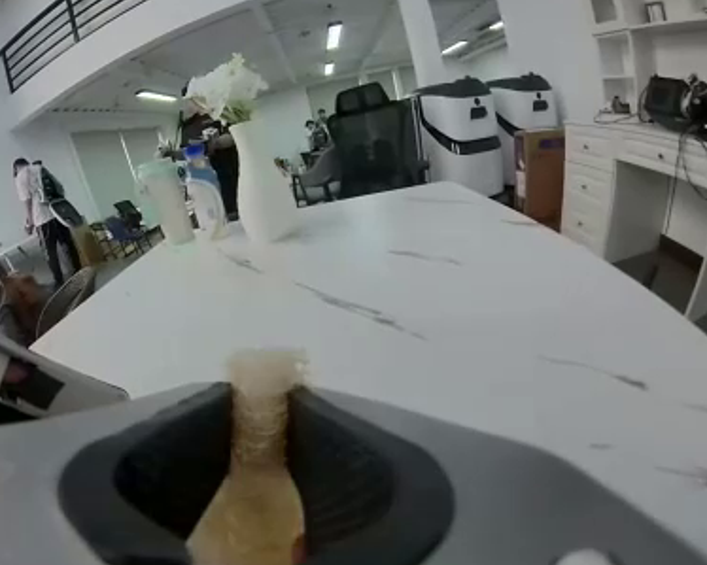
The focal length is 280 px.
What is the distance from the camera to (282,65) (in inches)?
156.25

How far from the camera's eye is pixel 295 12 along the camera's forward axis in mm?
2580

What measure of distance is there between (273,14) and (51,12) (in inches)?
114.21

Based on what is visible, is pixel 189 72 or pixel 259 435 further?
pixel 189 72

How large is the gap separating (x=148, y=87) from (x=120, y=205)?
2165 millimetres

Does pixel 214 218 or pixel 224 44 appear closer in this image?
pixel 214 218

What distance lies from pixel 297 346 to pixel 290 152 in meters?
5.25

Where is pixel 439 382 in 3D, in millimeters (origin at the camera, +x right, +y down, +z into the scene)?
(58, 66, 194)

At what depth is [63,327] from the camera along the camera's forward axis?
0.906 feet

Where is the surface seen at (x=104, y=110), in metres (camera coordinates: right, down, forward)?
(-4.292, -3.105, 3.226)

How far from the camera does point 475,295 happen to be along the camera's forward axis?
0.27 metres

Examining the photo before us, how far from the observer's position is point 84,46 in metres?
1.51

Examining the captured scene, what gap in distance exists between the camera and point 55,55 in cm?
149.8

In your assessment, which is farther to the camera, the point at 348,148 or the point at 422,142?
the point at 422,142

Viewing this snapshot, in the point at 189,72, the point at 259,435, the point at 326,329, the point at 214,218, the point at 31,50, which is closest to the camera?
the point at 259,435

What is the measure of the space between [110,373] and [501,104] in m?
2.64

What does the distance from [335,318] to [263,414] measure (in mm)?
172

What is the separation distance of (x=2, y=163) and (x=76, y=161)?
1.36 metres

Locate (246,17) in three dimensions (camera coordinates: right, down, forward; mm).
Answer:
(-1017, -3067, 2310)

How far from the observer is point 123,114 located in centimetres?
370.0

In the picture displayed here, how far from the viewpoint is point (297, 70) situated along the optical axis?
4216mm

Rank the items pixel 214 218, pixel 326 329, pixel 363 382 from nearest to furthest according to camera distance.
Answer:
1. pixel 363 382
2. pixel 326 329
3. pixel 214 218

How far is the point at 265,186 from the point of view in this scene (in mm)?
425
